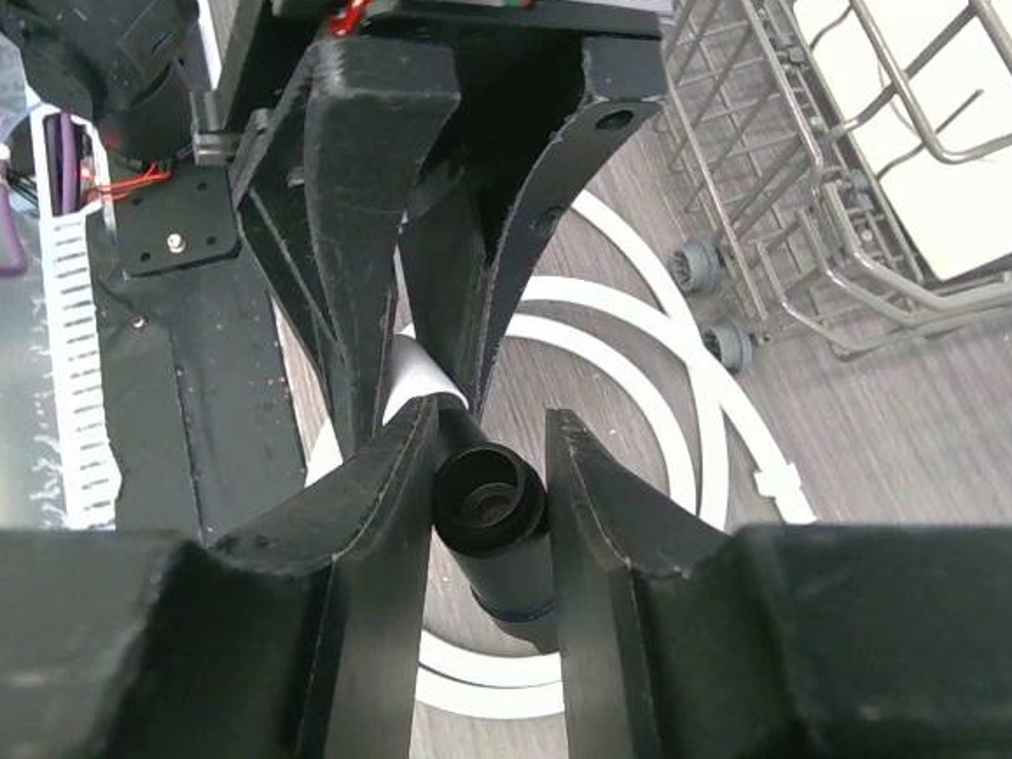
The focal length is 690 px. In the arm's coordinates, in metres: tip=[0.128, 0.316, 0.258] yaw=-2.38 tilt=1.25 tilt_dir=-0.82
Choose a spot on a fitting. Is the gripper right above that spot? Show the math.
Fitting: pixel (500, 523)
Where the gripper would land: (489, 426)
Error right in the image ≈ 0.002 m
Error up in the image ≈ -0.023 m
Image right, in the arm's axes = (cos(yaw), sin(yaw)) = (cos(-2.38), sin(-2.38)) = (-0.724, -0.690)
Image up, in the arm's axes = (-sin(yaw), cos(yaw)) = (0.690, -0.724)
Move = error right × image right + error up × image up = 0.002 × (-0.724, -0.690) + (-0.023) × (0.690, -0.724) = (-0.017, 0.015) m
Goal = tip + move = (0.128, 0.316) + (-0.017, 0.015) = (0.111, 0.331) m
Length of the move = √((-0.017)² + 0.015²) = 0.023 m
Lined up (within 0.02 m)? 0.023 ≥ 0.02, so no
